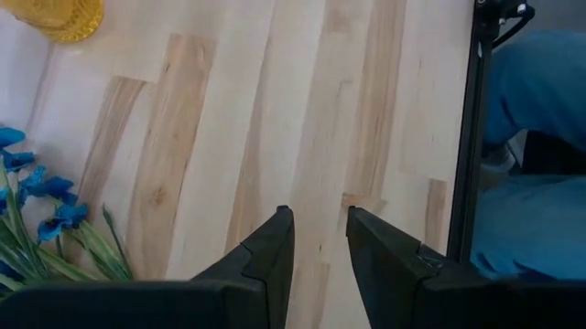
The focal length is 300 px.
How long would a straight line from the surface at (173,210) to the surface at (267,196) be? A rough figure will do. ~8 centimeters
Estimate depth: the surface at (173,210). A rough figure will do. ~25 centimeters
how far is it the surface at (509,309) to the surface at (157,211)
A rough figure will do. ~26 centimeters
